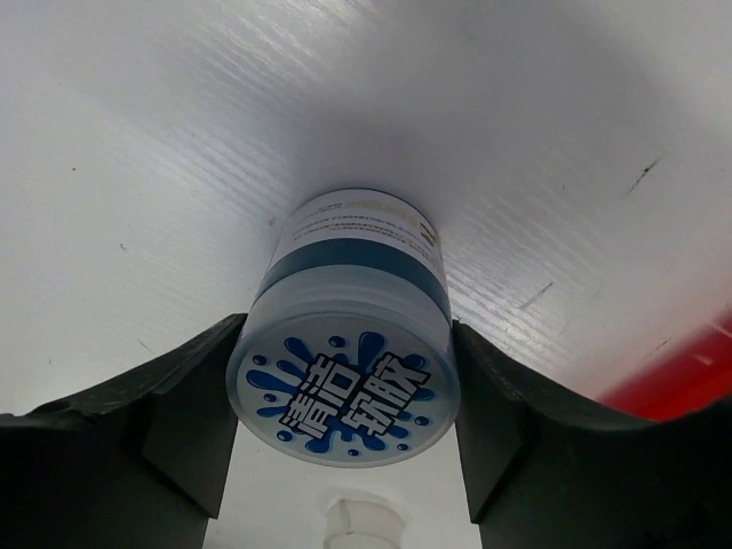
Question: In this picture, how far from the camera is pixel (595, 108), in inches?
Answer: Roughly 5.6 inches.

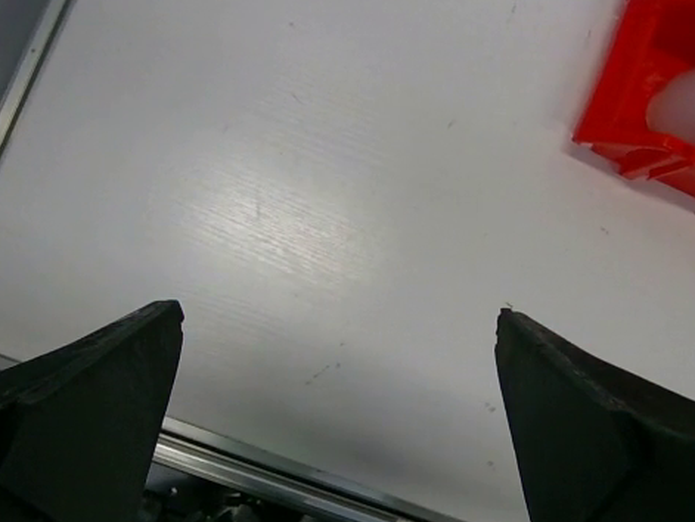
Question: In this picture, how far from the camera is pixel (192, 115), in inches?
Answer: Roughly 16.6 inches.

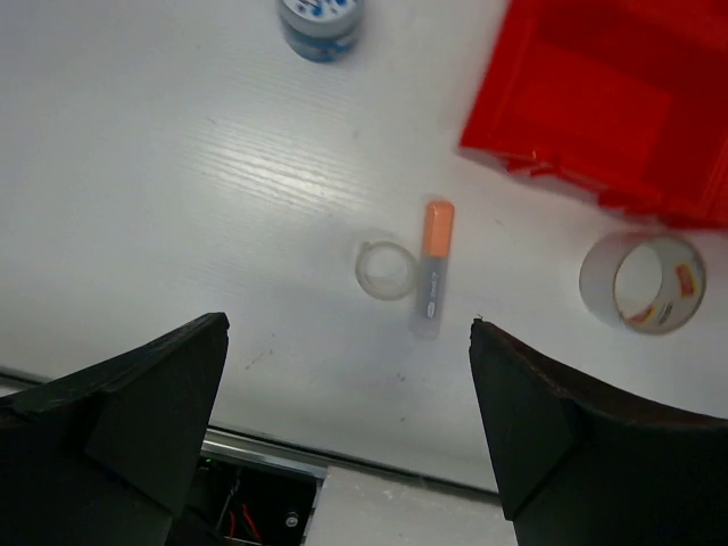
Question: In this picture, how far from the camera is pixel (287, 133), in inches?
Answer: Roughly 14.3 inches.

